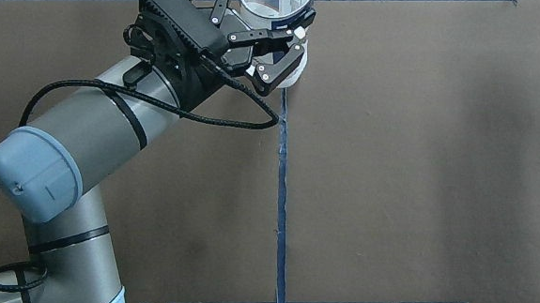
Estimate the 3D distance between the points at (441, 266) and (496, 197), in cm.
10.9
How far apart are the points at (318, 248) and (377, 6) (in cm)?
33.0
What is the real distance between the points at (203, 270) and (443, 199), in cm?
30.0
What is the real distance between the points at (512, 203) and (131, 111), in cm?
48.8
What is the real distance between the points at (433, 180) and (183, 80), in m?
0.384
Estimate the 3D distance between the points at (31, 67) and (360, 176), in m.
0.448
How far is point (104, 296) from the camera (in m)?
0.610
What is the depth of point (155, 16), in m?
0.536
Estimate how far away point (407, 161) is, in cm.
81.8
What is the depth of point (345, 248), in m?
0.781
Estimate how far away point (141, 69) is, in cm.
56.7
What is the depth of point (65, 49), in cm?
86.5
